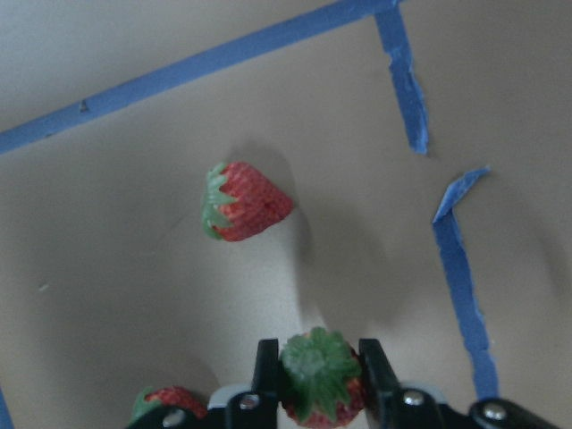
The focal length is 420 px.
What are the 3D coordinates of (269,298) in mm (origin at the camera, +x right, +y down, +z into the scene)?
(-8, 36, 182)

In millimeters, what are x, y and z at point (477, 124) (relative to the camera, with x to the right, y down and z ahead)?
(74, -35, 160)

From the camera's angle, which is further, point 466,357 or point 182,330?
point 182,330

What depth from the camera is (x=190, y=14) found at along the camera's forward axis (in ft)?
0.577

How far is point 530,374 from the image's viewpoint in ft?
0.543

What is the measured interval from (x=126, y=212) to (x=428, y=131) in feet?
0.446

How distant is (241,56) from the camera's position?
17.4 cm

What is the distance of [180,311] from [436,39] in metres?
0.157

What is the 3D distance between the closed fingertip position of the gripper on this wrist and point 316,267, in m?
0.039

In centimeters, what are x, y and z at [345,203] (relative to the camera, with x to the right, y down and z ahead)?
(2.4, -0.5, 17.2)

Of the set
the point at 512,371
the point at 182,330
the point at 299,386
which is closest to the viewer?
the point at 299,386

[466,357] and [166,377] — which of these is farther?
[166,377]

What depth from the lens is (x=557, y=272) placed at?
0.160 metres

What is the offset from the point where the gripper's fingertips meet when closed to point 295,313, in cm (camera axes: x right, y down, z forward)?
(-0.9, -1.5, 2.0)

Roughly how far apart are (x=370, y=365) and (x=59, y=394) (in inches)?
6.42

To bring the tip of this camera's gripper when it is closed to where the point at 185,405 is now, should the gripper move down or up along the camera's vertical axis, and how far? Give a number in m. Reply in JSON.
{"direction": "down", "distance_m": 0.024}

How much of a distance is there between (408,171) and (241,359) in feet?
0.360

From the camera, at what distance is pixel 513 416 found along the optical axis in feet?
0.335

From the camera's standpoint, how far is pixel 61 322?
202mm

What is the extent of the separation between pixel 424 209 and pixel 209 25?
11.8cm

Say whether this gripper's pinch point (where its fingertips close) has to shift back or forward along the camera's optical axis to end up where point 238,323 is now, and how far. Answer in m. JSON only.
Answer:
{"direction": "forward", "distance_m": 0.025}

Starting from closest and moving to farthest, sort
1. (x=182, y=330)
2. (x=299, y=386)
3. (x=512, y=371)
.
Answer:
(x=299, y=386) → (x=512, y=371) → (x=182, y=330)

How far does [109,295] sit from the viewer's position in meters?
0.196

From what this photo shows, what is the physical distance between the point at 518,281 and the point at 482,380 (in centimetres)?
4.3

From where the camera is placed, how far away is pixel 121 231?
0.192m

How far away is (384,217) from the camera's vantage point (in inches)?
6.68

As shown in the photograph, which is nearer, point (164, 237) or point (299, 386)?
point (299, 386)
